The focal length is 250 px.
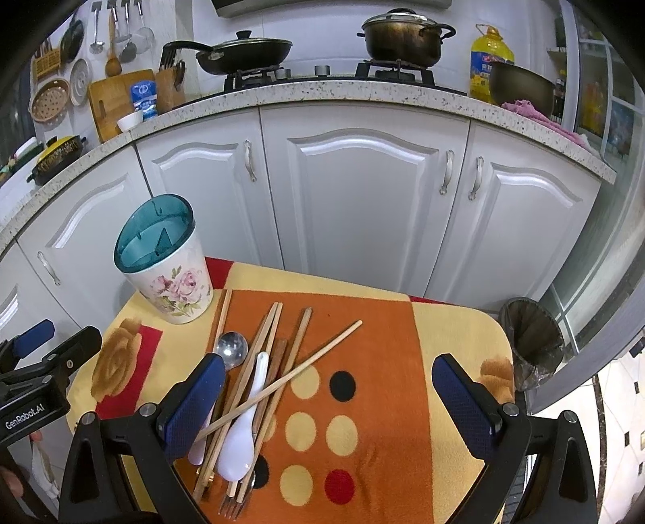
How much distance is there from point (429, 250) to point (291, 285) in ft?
1.409

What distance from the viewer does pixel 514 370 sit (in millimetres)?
490

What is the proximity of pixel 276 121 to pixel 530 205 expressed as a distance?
2.060 feet

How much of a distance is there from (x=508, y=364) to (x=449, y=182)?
397 mm

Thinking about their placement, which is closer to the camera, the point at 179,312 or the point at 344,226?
the point at 179,312

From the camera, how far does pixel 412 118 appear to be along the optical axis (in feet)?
1.259

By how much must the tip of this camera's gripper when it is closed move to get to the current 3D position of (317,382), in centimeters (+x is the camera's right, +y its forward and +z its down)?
(-0.9, 11.8, 6.4)

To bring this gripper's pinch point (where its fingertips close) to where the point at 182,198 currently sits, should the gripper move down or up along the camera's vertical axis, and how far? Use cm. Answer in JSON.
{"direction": "up", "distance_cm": 15.1}

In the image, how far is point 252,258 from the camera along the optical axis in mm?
778

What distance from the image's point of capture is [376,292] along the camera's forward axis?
0.328 m

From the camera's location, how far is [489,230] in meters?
0.517

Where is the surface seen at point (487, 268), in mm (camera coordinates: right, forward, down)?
(466, 603, -50)

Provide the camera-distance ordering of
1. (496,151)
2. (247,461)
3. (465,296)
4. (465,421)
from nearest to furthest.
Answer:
(465,421) → (247,461) → (496,151) → (465,296)

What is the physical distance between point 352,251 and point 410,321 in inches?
16.10

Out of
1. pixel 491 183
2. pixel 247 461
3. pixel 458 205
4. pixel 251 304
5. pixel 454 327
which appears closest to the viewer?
pixel 247 461

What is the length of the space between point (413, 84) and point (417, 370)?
0.503 meters

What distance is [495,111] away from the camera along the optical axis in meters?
0.299

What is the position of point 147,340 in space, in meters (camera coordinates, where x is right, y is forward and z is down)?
(-0.253, 0.283, 0.078)

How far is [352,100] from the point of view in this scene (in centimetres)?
38.2

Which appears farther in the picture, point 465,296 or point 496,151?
point 465,296

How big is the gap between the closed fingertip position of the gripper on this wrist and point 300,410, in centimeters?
13.3

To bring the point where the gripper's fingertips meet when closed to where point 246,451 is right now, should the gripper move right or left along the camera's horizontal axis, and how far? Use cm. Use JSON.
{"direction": "left", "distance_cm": 7.2}

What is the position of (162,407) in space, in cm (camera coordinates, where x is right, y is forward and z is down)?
(-5.5, 6.4, 4.1)

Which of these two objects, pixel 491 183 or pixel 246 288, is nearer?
pixel 246 288

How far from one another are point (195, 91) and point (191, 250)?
1.119 m

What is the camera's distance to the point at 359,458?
0.188 m

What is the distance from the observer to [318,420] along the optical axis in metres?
0.218
